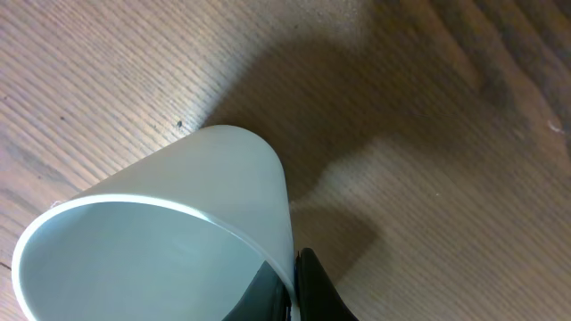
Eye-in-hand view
For this photo, is the point at (34, 168) or the point at (461, 115) closer to the camera? Reply in plain English.
Answer:
The closer one is the point at (461, 115).
Tell which is farther away: the point at (459, 24) or the point at (88, 30). Reply in plain English.
Answer:
The point at (88, 30) is further.
Estimate the distance from the camera to the point at (424, 249). Reply in plain English.
Answer:
Roughly 15.6 cm from the viewpoint.
